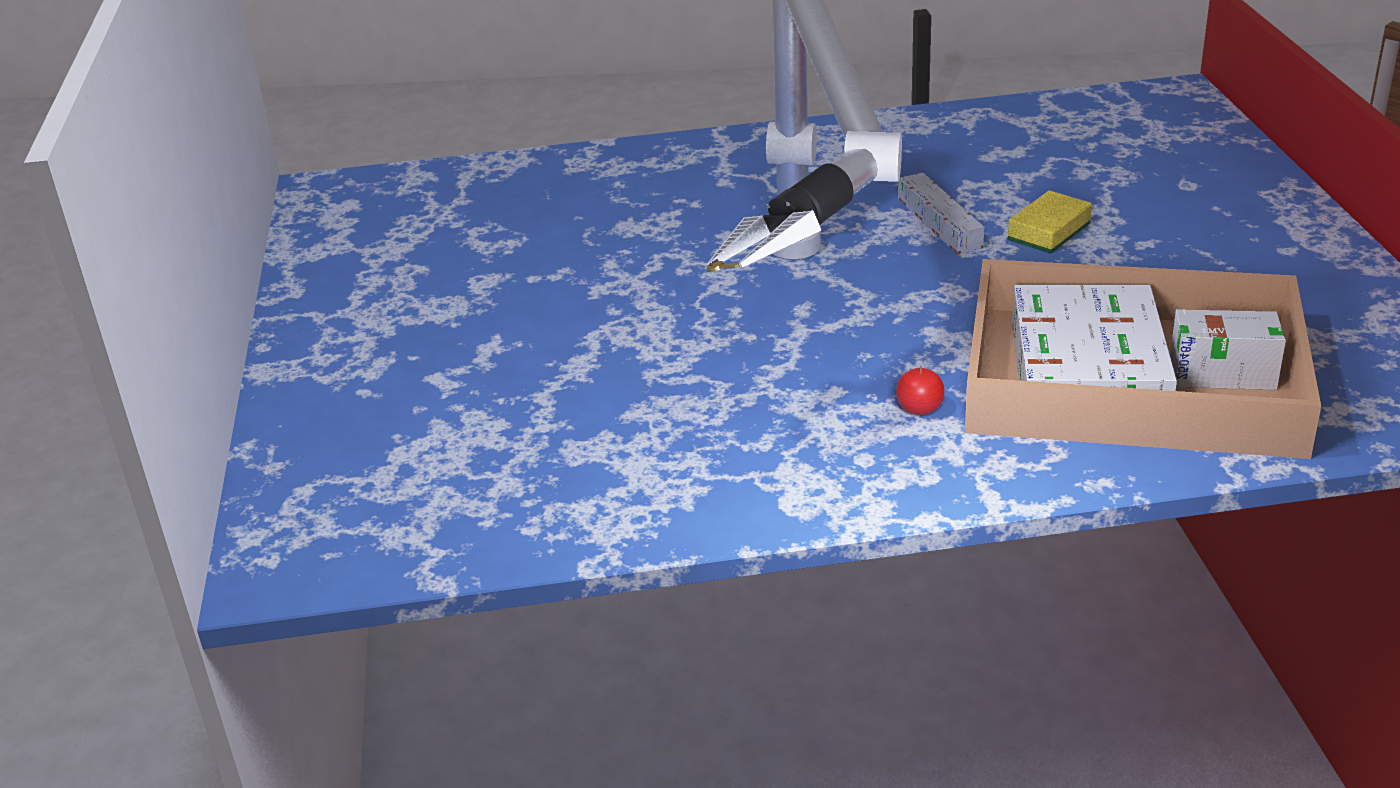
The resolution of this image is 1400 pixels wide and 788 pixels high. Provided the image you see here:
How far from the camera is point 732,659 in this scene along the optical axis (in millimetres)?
2914

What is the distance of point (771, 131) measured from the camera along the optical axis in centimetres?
223.1

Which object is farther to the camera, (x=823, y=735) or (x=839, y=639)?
(x=839, y=639)

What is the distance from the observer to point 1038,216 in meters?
2.315

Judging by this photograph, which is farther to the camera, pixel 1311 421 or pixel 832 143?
pixel 832 143

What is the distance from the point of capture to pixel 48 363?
3.909m

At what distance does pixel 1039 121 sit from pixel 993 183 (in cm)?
24.4

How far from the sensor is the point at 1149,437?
1889mm

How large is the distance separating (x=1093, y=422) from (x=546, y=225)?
0.944 meters

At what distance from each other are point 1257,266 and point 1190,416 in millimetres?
471

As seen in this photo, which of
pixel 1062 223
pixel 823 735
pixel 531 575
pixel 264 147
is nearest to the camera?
pixel 531 575

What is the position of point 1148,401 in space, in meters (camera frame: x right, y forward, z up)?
(0.524, 1.862, -0.009)

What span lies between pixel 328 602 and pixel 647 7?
366.7 centimetres

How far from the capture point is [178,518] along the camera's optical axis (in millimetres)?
1699

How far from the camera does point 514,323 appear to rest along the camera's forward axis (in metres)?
2.213

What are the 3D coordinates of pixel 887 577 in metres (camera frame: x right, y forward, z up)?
(0.362, 3.078, -0.355)

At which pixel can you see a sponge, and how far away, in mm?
(1049, 221), 2301 mm

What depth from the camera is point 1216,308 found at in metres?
2.097
